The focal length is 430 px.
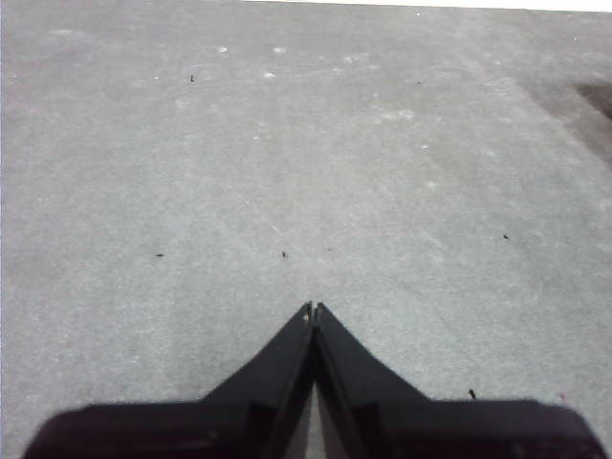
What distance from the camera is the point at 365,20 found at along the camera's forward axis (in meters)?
0.601

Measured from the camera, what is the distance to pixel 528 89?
0.464 meters

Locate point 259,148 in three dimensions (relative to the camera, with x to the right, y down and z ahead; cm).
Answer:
(-4.3, -6.5, 34.8)

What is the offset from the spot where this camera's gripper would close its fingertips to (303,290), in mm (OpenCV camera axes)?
(-5, 7, 110)

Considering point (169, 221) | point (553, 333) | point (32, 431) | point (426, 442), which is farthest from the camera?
point (169, 221)

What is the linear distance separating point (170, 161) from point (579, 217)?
29.8 cm

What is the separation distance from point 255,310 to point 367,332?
0.060 meters

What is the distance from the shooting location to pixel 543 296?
0.251 meters

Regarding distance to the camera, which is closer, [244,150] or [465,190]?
[465,190]

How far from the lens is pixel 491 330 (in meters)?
0.231

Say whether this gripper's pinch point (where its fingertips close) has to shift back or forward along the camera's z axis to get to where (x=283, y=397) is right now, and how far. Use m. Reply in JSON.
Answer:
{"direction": "back", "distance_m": 0.052}

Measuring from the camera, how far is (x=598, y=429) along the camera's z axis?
194 millimetres

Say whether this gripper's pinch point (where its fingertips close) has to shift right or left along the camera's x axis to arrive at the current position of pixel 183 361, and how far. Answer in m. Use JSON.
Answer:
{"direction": "left", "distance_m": 0.062}

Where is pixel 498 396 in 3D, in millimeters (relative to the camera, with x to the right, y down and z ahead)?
(87, 78, 204)

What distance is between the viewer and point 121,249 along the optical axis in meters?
0.258

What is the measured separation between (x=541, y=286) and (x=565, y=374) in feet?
0.189

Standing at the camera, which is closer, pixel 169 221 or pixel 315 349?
pixel 315 349

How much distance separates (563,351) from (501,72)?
374mm

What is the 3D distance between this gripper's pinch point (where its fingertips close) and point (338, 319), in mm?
101

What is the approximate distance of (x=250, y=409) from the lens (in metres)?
0.057

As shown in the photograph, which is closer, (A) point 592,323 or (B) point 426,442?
(B) point 426,442

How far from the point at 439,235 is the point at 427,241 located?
0.010 meters

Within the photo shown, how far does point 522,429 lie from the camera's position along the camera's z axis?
0.173 ft

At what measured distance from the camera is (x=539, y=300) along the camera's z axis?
0.248 m

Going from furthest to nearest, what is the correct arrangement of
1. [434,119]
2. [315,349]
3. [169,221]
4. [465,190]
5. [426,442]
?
[434,119], [465,190], [169,221], [315,349], [426,442]

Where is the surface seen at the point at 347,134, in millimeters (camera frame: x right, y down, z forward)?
(30, -82, 373)

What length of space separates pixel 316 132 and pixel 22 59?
12.55 inches
